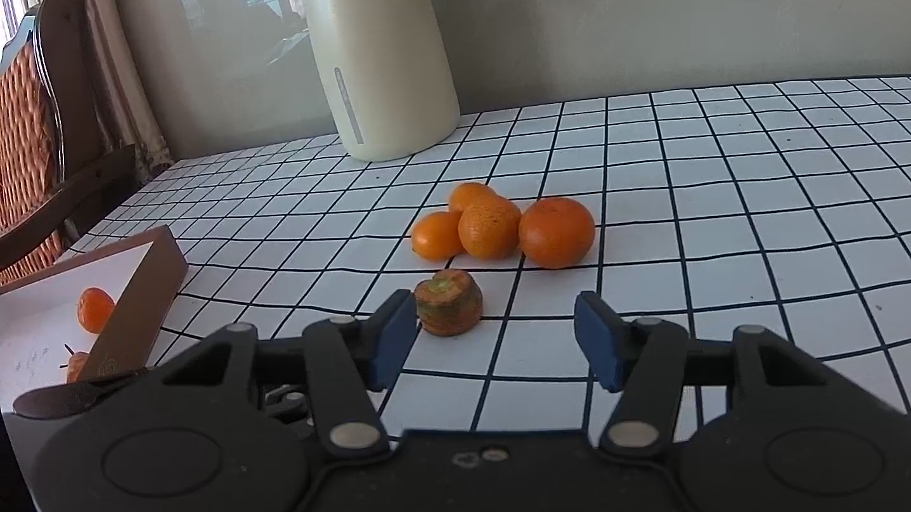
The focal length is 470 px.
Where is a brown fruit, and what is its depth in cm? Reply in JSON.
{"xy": [449, 300], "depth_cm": 22.8}
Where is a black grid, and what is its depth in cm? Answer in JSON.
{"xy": [840, 214], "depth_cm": 23.6}
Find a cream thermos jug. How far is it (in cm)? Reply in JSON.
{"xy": [371, 23], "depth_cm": 40.6}
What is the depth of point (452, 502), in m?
0.045
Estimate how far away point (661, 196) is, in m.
0.306
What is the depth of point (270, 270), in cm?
33.0
